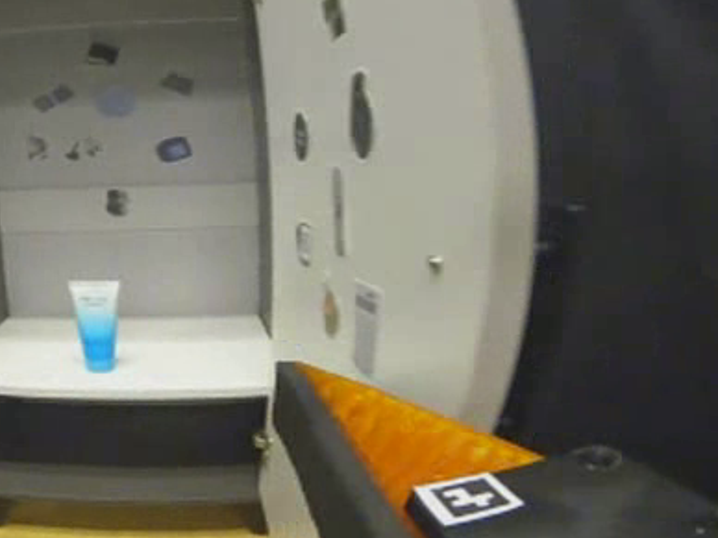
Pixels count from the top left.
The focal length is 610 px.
In this photo, of the spot at pixel (620, 163) and the blue tube at pixel (95, 324), the one closer to the camera is the blue tube at pixel (95, 324).
Measured from the camera, the farther of the spot at pixel (602, 97) and the spot at pixel (222, 346) is the spot at pixel (602, 97).
Relative to the camera, the spot at pixel (600, 235) sits at a depth of 102.3 cm.
